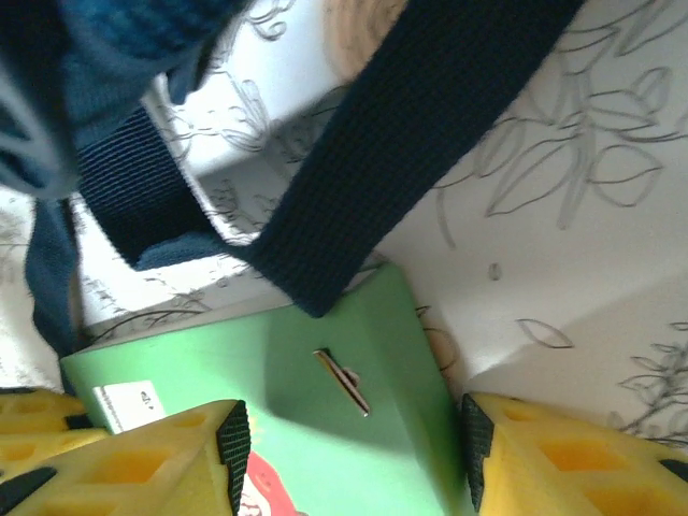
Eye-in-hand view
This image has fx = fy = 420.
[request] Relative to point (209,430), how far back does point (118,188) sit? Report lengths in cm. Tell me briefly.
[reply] Subtracting the depth of point (209,430) from that of point (118,188) gives 2.8 centimetres.
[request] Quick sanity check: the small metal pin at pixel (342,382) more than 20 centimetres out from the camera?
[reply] no
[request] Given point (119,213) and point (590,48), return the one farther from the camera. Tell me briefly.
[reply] Comparing point (119,213) with point (590,48), the object at greater depth is point (119,213).
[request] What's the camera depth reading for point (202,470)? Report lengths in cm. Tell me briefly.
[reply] In camera coordinates, point (202,470) has a depth of 6.8 centimetres.
